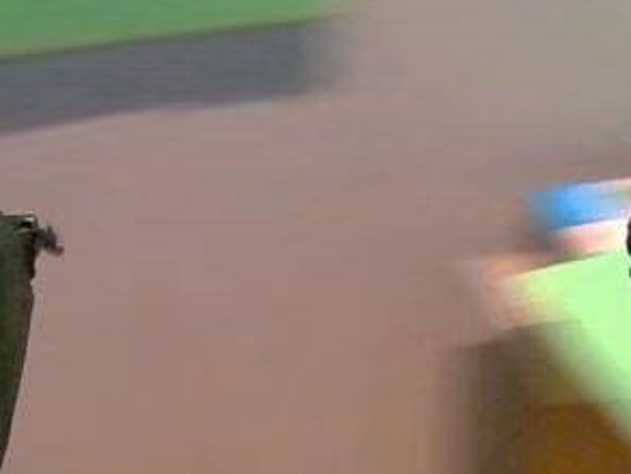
Q1. Between the surface at (283, 18) and the surface at (517, 205), what's closest to the camera?
A1. surface at (283, 18)

Q2. How far back from the lens is the surface at (145, 143), in cm? A rough figure will do. Leave out the unit.
A2. 50

Q3. What's the depth of the surface at (263, 9) in this frame, in cm? A rough figure will do. Leave out the unit.
A3. 45

Q4. How far back from the lens is the surface at (601, 222), in cm? A rough figure will do. Leave out the unit.
A4. 53

Q5. Let me check the distance from the surface at (601, 222) to the surface at (145, 143). (Unit: cm) A rough figure will do. Leave out the unit.
A5. 27

Q6. What distance is the surface at (345, 123) from the camera at, in cm? A rough figure will do. Leave out the unit.
A6. 51

